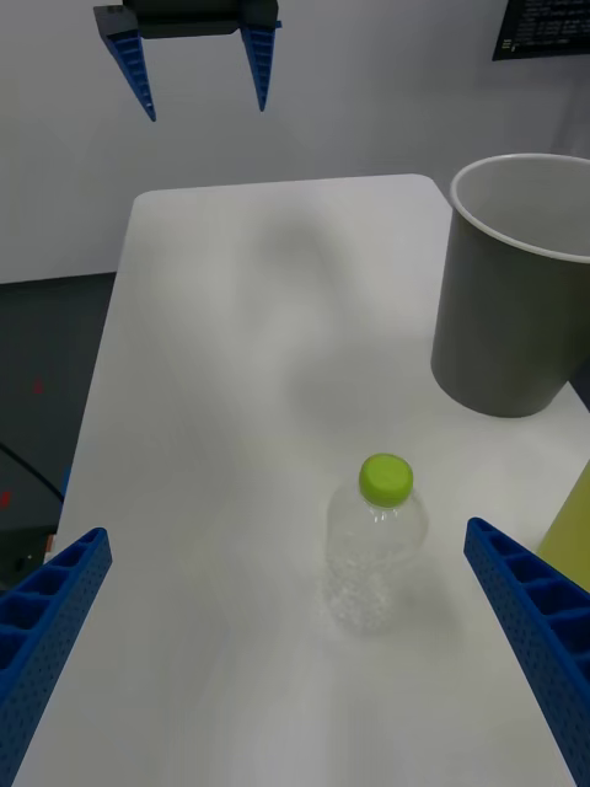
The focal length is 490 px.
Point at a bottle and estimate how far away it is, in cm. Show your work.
Location: (369, 529)
Edges: (328, 524), (411, 557)
Apparent span = √((411 − 328)² + (557 − 524)²) = 89 px
Actual span ≈ 5.7 cm
Depth = focal length × actual span ÷ apparent span = 490 × 5.7 ÷ 89 = 31.4 cm
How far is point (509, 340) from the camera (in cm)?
47.2
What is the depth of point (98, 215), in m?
1.817
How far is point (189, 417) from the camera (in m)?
0.571
